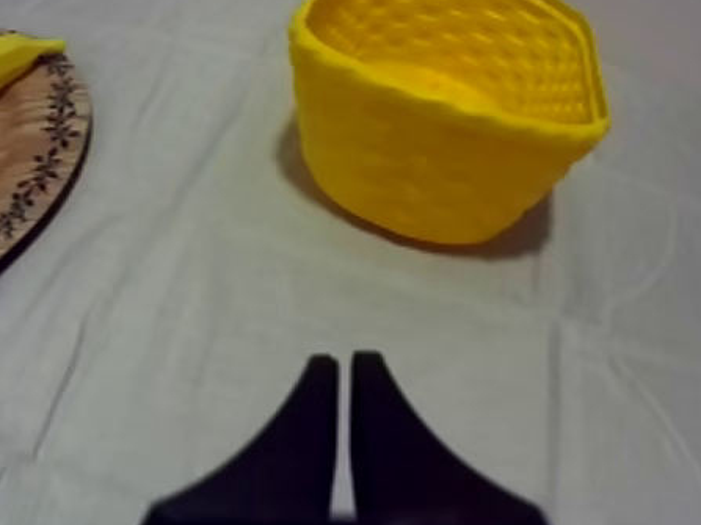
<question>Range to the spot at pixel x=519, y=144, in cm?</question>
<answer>28.4</answer>
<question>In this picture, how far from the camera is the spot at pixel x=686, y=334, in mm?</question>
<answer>360</answer>
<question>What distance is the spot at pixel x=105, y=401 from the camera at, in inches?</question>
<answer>10.2</answer>
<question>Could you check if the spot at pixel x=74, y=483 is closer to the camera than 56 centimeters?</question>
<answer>yes</answer>
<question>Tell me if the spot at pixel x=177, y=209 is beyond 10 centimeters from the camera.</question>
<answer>yes</answer>
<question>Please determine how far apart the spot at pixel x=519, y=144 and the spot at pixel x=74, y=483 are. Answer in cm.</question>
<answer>25.8</answer>
